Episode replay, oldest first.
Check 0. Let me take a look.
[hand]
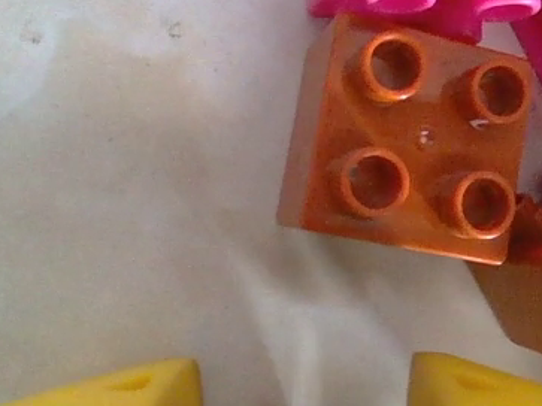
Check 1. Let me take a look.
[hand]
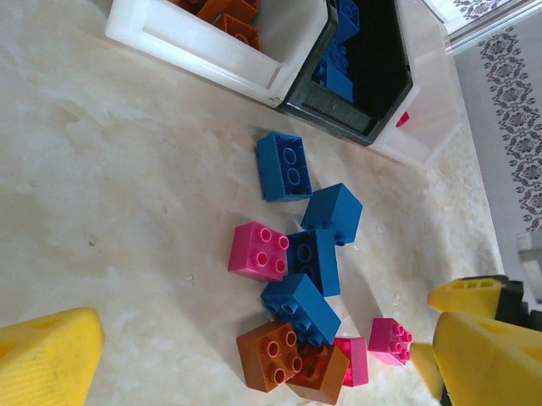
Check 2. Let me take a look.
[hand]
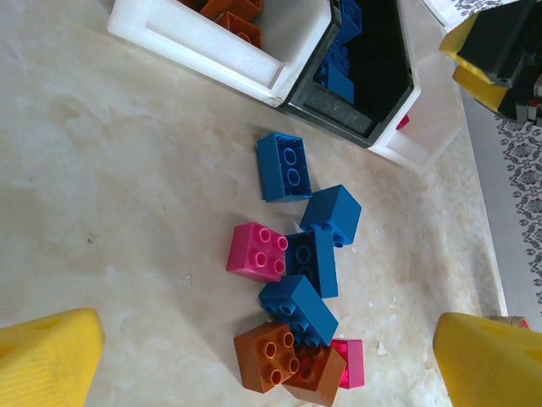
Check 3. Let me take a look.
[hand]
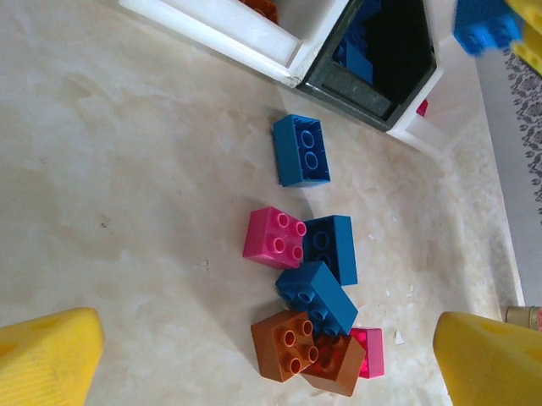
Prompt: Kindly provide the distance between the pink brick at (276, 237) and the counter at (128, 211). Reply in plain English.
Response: Roughly 0.084 meters.

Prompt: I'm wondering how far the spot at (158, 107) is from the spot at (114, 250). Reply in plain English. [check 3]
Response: They're about 0.084 meters apart.

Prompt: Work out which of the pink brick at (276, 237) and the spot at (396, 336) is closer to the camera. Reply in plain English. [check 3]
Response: Closer: the pink brick at (276, 237)

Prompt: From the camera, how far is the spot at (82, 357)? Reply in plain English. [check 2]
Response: About 0.085 meters from the camera.

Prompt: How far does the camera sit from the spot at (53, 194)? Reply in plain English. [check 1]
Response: 0.159 meters, roughly.

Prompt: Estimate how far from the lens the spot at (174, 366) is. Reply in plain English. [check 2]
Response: 0.179 meters, roughly.

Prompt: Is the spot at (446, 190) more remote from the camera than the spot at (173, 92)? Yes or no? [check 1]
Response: Yes.

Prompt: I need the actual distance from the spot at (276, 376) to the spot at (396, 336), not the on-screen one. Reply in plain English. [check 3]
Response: That's roughly 0.164 meters.

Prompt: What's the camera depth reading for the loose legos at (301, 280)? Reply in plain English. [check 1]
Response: It's about 0.215 meters away.

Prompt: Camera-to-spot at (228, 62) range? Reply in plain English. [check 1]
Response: Somewhere near 0.208 meters.

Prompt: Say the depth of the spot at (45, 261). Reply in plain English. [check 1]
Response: Looks like 0.152 meters.

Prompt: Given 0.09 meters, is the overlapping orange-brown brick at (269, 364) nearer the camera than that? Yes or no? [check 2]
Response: No.

